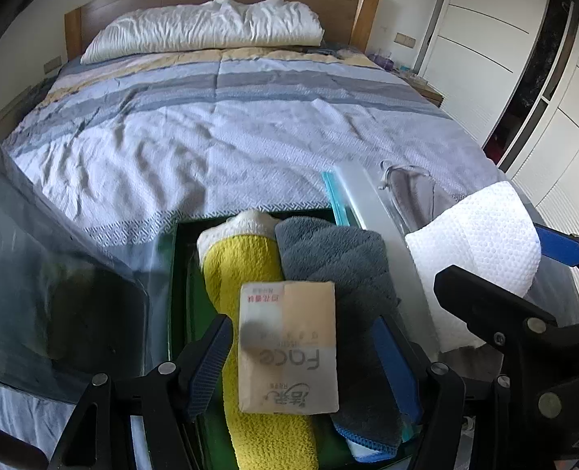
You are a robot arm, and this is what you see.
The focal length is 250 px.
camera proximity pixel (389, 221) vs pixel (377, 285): Pixel (377, 285)
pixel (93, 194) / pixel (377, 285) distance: 33.8 centimetres
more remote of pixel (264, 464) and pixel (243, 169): Pixel (243, 169)
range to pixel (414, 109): 55.5 centimetres
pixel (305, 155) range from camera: 32.1 centimetres
